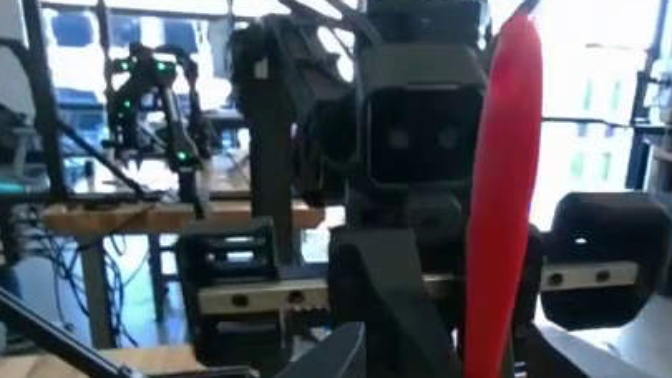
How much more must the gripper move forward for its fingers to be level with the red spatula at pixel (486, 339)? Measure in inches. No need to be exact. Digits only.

1

